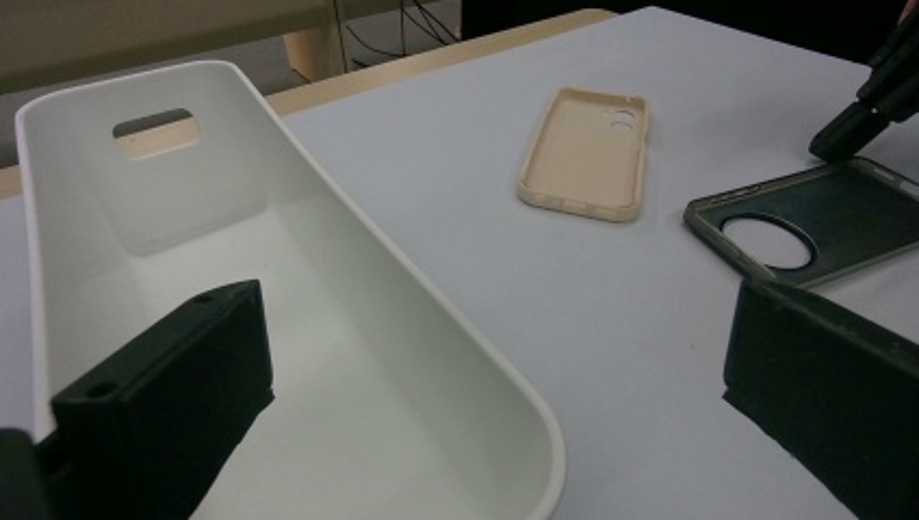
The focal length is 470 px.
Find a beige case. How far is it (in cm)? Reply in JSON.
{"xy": [581, 176], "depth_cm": 34.0}
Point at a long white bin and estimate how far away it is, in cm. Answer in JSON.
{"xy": [406, 430], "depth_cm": 20.1}
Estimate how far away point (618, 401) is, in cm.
21.1
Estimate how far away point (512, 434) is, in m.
0.13
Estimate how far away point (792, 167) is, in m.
0.35
